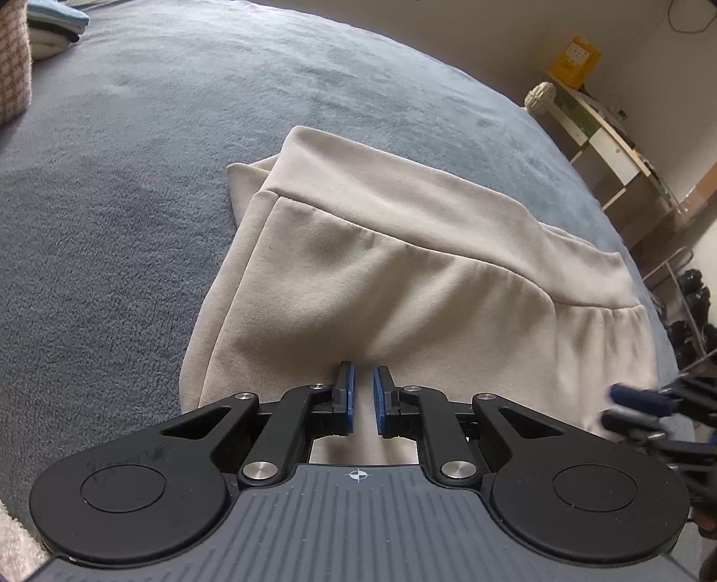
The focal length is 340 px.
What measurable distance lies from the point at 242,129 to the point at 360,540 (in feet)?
0.95

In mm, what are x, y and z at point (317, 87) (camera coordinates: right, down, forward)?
(-52, -258, 356)

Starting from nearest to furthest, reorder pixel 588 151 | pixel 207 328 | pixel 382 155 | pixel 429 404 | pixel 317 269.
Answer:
pixel 429 404 → pixel 207 328 → pixel 317 269 → pixel 382 155 → pixel 588 151

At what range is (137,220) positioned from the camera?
0.16 meters

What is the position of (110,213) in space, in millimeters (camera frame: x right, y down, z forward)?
(-149, -49, 155)

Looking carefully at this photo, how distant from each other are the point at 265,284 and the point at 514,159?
0.48 meters

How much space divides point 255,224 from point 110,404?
0.353 feet

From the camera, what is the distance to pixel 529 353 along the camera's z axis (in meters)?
0.18

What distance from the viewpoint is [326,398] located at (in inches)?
4.00

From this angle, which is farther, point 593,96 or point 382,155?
point 593,96

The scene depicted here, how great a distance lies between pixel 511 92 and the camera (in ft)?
4.44

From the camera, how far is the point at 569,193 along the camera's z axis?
50.4 centimetres

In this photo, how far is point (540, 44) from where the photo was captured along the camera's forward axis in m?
1.11

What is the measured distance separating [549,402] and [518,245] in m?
0.11

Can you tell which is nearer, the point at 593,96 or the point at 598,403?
the point at 598,403

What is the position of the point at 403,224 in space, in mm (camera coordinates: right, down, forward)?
(25, -39, 185)

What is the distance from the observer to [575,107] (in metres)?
1.10

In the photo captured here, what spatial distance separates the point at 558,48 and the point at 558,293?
1.74m

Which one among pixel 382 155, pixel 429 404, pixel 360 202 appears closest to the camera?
pixel 429 404

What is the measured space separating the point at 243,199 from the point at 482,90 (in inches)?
31.69

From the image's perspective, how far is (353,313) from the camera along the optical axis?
0.494ft

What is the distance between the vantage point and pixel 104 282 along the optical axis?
13.3cm

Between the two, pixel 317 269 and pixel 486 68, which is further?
pixel 486 68
